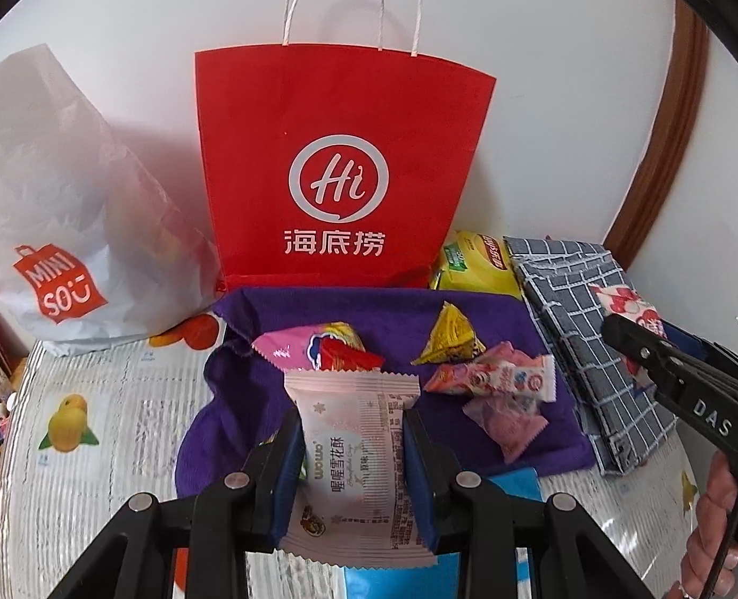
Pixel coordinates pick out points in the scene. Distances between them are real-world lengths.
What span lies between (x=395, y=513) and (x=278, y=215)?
0.826ft

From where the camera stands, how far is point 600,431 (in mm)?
272

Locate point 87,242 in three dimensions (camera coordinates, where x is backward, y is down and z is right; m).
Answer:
(-0.183, -0.053, -0.217)

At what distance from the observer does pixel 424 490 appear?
0.235ft

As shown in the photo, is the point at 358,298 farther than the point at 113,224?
Yes

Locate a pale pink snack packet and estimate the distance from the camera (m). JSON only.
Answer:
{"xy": [354, 461], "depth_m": 0.093}

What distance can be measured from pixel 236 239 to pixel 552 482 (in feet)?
1.260

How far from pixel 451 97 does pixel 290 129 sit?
126mm

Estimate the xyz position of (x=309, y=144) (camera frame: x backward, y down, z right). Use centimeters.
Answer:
(-23.4, -12.3, -4.4)

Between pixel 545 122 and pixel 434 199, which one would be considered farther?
pixel 545 122

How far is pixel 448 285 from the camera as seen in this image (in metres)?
0.378

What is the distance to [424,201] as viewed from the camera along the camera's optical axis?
287 millimetres

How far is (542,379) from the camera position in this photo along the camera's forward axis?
24.2 centimetres

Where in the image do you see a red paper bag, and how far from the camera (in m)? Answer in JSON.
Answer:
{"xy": [341, 179], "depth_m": 0.261}

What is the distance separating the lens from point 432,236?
0.317 metres

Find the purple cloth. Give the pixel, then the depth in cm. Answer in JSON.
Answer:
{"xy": [388, 312], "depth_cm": 35.6}

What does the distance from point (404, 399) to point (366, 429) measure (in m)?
0.019

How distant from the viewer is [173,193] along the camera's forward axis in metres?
0.329

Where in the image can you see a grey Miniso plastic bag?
(48, 222)

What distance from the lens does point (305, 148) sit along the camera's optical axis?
0.776ft

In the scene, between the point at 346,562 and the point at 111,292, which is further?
the point at 111,292
